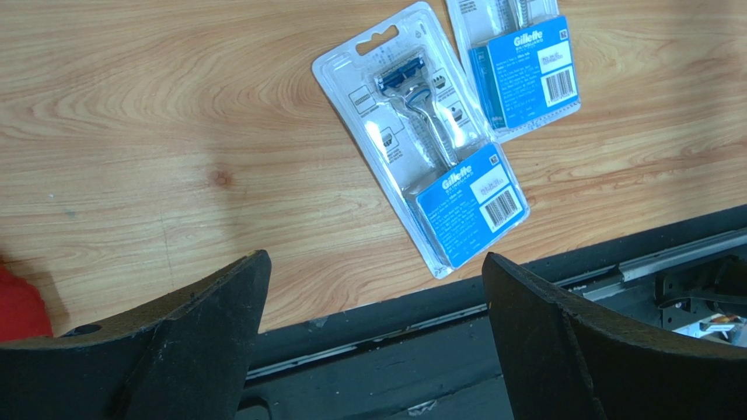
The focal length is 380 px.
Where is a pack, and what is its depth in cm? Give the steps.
Position in the image: (400, 94)
Edges: (366, 31), (491, 244)
Span in the image = sqrt((491 - 366)^2 + (244 - 31)^2) = 247 px
Actual span ≈ 18.8 cm
Depth = focal length * actual span / span in the image = 380 * 18.8 / 247 = 28.9 cm
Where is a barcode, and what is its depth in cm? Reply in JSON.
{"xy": [558, 88], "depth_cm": 31.0}
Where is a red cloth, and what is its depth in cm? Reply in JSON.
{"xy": [24, 319], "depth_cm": 20.9}
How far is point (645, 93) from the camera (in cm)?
36.7
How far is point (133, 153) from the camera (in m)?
0.236
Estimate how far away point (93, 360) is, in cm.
5.7
